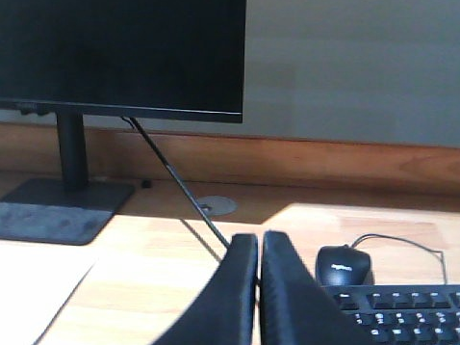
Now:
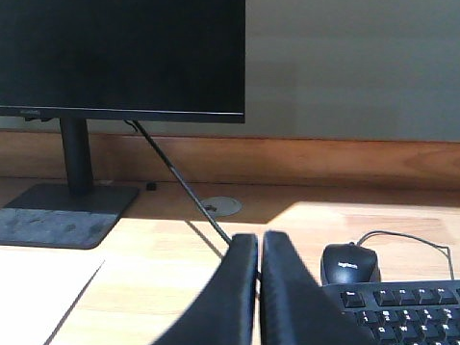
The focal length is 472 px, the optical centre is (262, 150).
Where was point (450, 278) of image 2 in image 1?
[443, 282]
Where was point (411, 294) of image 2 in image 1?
[404, 297]
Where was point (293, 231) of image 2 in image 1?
[291, 232]
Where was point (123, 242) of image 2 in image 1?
[117, 239]
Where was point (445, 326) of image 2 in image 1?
[437, 330]
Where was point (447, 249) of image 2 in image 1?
[440, 253]
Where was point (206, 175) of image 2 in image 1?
[202, 174]
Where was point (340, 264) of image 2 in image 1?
[333, 266]
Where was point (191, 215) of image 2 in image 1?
[186, 214]
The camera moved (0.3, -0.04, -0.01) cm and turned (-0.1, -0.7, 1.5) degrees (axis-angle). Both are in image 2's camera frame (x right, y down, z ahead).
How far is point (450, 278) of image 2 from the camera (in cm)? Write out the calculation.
In image 1: (443, 282)
Lens distortion: small
Without the rotation = (443, 282) rotated by (0.1, 0.7, -1.5) degrees = (453, 277)
Disparity in x = 453 − 450 = 3 px, too small to triangulate
Depth by eye ≈ 52.5 cm
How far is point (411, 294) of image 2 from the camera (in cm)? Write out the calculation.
In image 1: (404, 297)
Lens distortion: small
Without the rotation = (404, 297) rotated by (0.1, 0.7, -1.5) degrees = (414, 293)
Disparity in x = 414 − 411 = 3 px, too small to triangulate
Depth by eye ≈ 44.0 cm
